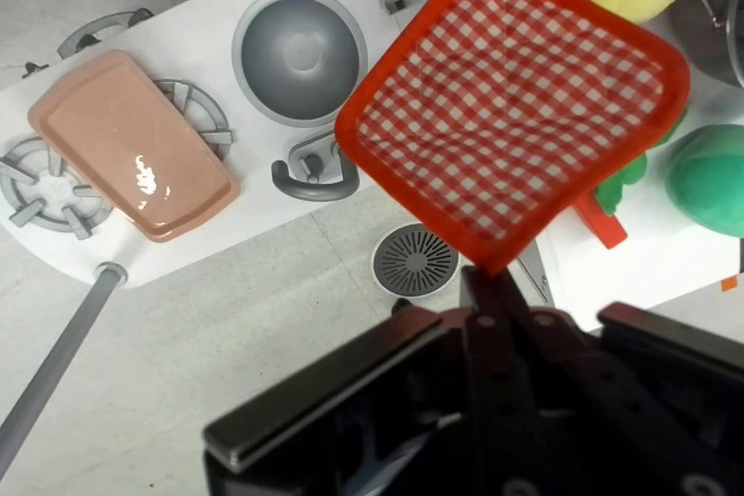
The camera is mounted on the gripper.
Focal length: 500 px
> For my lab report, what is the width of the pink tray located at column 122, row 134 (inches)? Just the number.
5.8
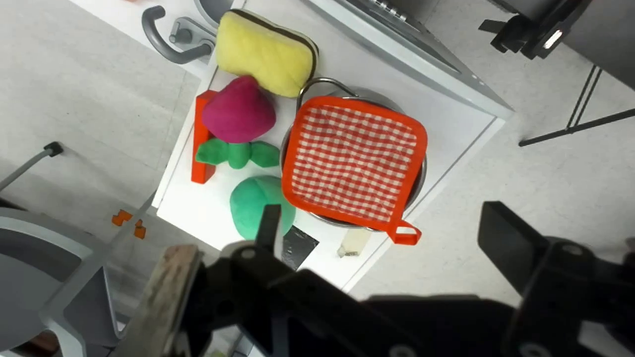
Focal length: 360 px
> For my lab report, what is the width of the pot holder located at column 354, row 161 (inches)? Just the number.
4.5
